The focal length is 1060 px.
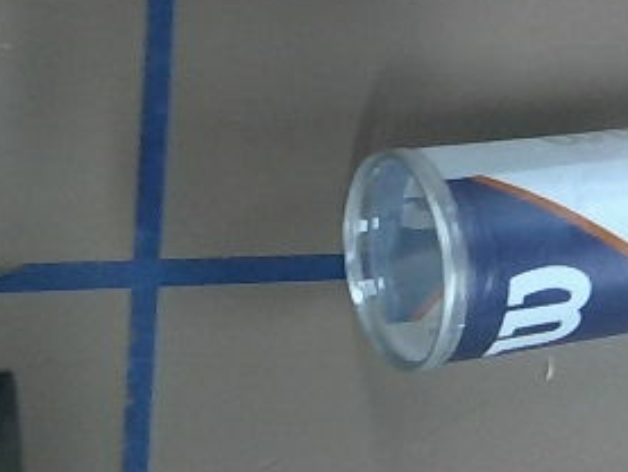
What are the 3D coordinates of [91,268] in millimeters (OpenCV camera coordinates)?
(-77, 11, 365)

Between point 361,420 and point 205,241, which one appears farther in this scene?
point 361,420

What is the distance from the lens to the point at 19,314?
1.177 ft

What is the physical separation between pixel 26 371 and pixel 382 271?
0.128 meters

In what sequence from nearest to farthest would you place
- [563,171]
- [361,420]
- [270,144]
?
1. [563,171]
2. [270,144]
3. [361,420]

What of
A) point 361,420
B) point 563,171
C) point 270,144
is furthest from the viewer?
point 361,420

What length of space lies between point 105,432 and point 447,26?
194 millimetres

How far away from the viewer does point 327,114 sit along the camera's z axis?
0.386 meters

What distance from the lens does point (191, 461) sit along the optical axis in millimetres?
392

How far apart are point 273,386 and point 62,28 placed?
0.498 feet

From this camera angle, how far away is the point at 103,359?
0.373m

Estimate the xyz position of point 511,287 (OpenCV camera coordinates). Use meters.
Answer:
(0.061, 0.016, 0.337)

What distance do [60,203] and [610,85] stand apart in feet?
0.733

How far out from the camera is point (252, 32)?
1.212 feet

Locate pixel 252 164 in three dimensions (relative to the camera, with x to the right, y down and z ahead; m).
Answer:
(-0.022, -0.026, 0.379)

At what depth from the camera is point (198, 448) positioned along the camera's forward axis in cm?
39.2

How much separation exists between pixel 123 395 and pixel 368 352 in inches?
3.73

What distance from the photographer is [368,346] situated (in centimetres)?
41.0

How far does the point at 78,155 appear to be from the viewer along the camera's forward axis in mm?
355

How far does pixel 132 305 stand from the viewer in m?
0.373

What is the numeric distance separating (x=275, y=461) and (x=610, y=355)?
150 mm

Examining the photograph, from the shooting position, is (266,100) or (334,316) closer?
(266,100)
